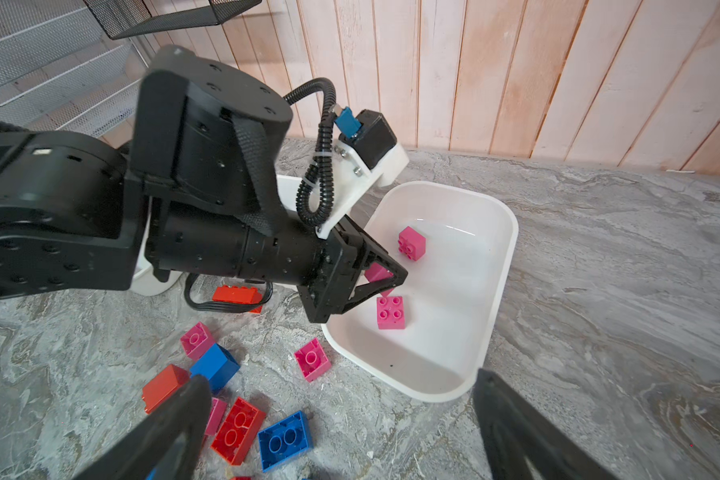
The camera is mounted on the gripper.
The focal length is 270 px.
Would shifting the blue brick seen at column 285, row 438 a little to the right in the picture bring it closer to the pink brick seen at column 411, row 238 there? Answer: Yes
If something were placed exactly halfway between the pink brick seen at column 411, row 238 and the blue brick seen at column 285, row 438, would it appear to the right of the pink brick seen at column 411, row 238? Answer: No
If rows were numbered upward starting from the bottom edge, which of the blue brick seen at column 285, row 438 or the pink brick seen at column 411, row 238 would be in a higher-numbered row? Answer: The pink brick
